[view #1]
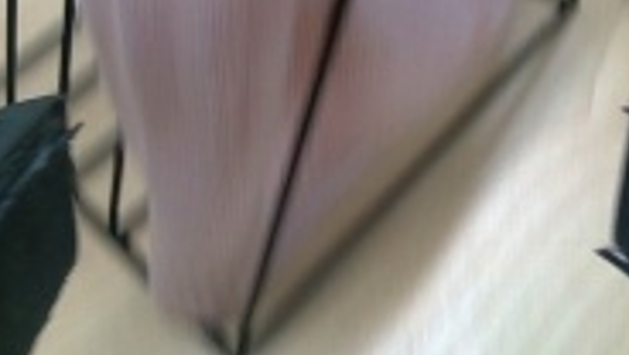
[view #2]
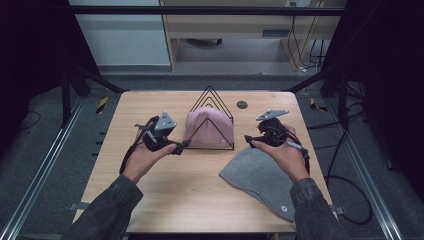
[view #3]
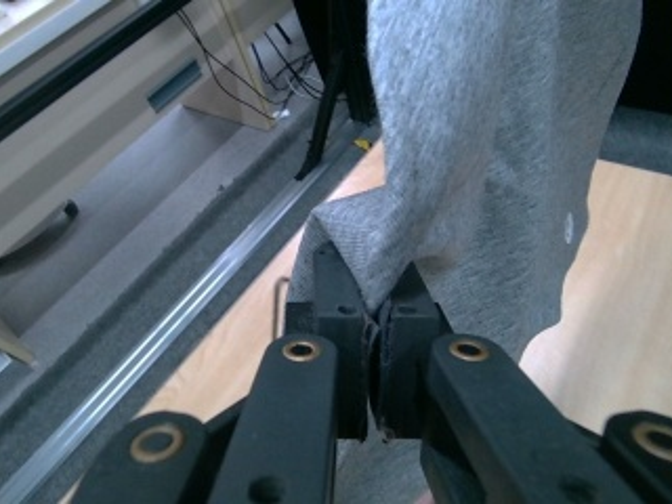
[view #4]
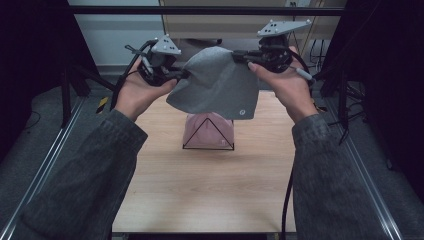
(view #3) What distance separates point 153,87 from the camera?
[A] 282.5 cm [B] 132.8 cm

[B]

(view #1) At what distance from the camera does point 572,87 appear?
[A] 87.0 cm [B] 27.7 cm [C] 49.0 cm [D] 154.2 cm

[B]

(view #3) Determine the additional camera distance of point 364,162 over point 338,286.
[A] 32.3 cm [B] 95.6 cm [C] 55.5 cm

[C]

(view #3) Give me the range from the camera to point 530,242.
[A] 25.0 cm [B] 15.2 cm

[B]

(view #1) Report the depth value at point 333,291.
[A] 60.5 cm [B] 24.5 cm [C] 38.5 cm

[B]

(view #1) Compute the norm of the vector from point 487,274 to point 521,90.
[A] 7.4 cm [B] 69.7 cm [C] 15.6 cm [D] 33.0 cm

[A]

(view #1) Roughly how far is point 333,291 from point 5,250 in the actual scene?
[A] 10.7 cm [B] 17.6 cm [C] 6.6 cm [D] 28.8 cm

[B]

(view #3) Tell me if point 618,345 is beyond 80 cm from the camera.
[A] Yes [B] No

[B]

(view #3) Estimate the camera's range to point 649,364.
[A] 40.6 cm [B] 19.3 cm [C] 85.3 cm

[A]

